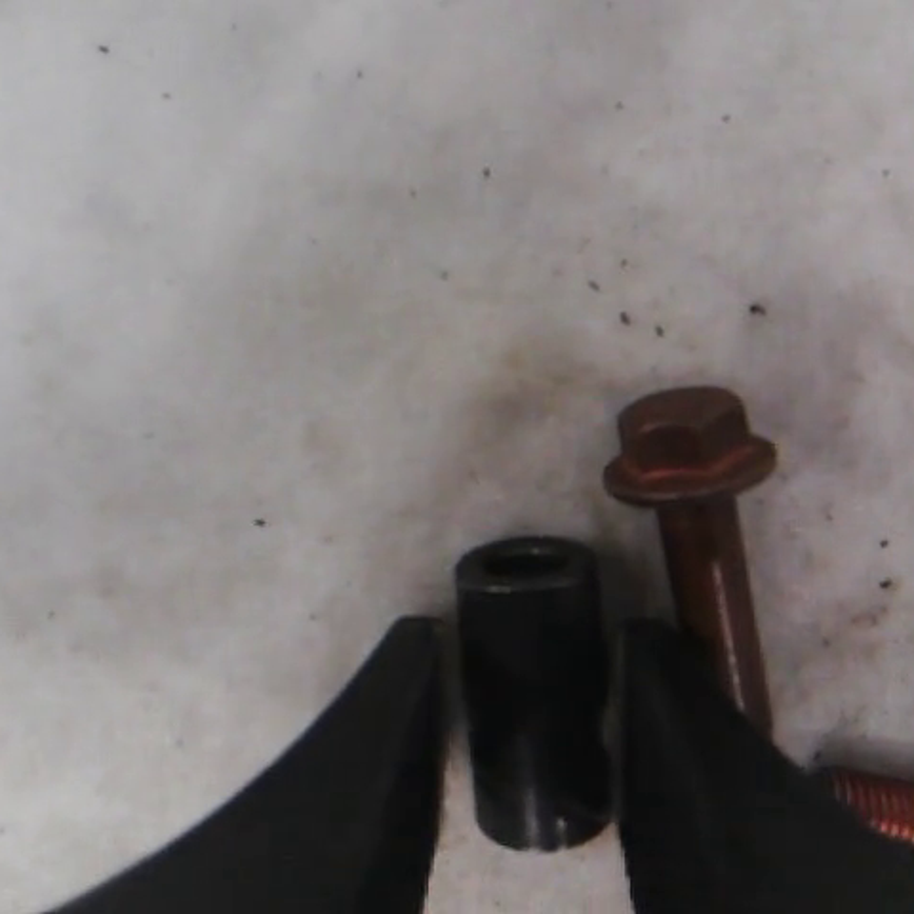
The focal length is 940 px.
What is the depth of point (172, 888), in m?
0.06
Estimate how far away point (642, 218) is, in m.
0.12
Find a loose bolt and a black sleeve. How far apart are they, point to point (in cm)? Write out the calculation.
Loose bolt: pixel (703, 541), depth ≈ 11.1 cm
Black sleeve: pixel (532, 705), depth ≈ 10.9 cm
Gap across the image ≈ 2.7 cm
Depth gap = 11.1 - 10.9 = 0.2 cm
Total distance = √(gap across the image² + depth gap²) = √(2.7² + 0.2²) = 2.7 cm
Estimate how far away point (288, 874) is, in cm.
6.3
